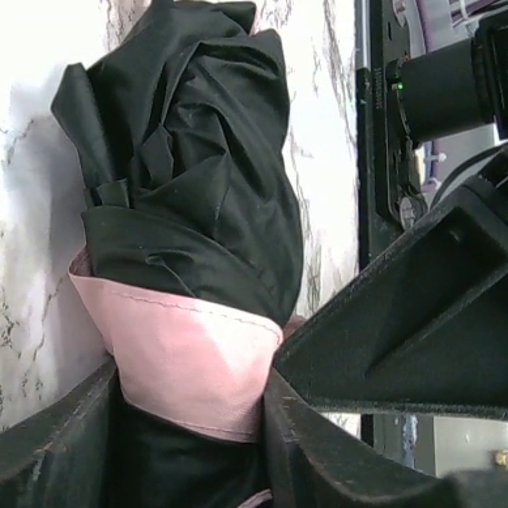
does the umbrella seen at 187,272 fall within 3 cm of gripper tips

Nope.

